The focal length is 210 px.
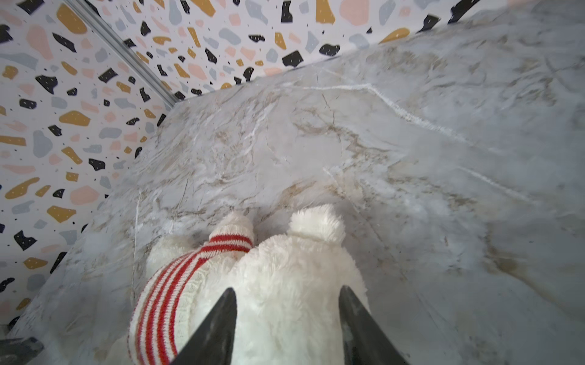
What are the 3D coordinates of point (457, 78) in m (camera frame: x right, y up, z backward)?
(0.240, 0.134, -0.291)

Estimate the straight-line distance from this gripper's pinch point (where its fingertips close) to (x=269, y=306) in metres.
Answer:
0.055

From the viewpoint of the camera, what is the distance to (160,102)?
0.779 metres

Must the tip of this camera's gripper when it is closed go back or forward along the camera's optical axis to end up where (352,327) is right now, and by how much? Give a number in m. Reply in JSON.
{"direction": "back", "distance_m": 0.020}

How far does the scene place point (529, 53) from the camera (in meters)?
0.265

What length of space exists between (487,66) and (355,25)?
258 mm

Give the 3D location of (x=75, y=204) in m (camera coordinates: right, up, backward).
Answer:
(-0.611, -0.066, -0.593)

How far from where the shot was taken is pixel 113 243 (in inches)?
18.00

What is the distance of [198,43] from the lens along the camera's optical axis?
0.583 m

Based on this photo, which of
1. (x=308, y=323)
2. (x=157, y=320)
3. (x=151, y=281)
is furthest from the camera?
(x=151, y=281)

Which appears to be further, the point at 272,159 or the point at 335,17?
the point at 335,17

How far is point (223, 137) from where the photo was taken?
1.608 feet

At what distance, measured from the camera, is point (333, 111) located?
36.8 cm

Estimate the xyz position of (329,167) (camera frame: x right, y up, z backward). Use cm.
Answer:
(6.3, 1.8, -30.7)

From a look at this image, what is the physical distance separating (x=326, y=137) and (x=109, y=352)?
1.480 ft

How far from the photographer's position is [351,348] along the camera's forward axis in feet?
0.262

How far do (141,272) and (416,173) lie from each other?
0.461 m

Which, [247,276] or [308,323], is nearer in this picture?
[308,323]

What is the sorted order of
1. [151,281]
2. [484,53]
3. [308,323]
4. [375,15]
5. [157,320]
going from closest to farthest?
[308,323] → [157,320] → [151,281] → [484,53] → [375,15]

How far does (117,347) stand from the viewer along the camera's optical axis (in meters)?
0.304

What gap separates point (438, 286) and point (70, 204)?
2.793 ft

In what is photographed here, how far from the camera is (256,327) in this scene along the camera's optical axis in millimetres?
137

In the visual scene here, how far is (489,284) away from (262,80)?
560mm

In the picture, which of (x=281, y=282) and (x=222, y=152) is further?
(x=222, y=152)

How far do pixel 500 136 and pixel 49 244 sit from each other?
0.952 meters

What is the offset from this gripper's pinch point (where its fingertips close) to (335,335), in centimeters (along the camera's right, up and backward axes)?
(3.0, -3.9, -3.2)

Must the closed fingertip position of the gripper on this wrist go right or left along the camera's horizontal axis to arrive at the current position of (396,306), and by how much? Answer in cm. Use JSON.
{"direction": "right", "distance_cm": 10.2}
